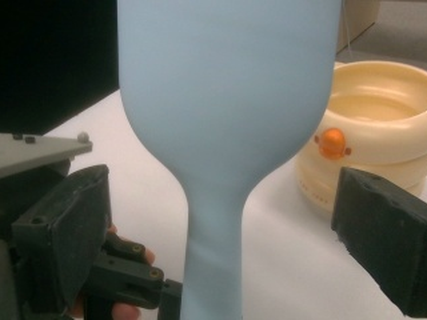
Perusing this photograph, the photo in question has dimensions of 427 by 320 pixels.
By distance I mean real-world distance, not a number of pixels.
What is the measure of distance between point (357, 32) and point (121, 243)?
213.2 cm

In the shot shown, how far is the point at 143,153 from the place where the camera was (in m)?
0.365

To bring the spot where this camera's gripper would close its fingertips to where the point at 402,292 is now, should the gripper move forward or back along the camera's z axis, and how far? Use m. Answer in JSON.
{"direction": "back", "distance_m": 0.040}

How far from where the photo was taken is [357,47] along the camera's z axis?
180.9 centimetres

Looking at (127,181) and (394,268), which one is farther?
(127,181)

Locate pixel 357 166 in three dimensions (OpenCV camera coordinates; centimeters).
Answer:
(10.0, 0.4, 20.8)

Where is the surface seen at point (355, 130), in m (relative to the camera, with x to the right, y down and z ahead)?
(0.090, -0.019, 0.191)

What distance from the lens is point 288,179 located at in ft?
0.973

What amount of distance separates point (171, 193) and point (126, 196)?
53 millimetres

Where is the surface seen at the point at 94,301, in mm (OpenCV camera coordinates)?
(-66, 78, 154)

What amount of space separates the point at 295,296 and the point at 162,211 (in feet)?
0.477

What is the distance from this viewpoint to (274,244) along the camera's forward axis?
0.249 meters

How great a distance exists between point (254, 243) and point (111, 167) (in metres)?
0.203

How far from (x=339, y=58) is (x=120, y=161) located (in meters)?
1.742

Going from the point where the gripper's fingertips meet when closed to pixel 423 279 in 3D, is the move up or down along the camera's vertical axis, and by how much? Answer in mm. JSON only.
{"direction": "down", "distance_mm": 18}

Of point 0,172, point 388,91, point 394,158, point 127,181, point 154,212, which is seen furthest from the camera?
point 127,181

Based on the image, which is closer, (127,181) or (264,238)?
(264,238)

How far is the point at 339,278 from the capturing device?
8.71 inches

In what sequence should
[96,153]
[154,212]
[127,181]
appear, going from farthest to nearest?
[96,153]
[127,181]
[154,212]

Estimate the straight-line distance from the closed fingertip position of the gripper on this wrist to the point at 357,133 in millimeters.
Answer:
121

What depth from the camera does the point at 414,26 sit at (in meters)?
1.872

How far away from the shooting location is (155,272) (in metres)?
0.151

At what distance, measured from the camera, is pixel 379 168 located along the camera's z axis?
0.673 ft

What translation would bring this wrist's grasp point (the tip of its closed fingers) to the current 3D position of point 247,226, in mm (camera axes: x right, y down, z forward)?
(29, 52, 154)

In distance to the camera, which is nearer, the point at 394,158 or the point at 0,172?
the point at 0,172

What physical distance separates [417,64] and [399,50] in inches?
7.22

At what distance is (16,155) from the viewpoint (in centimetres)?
12.1
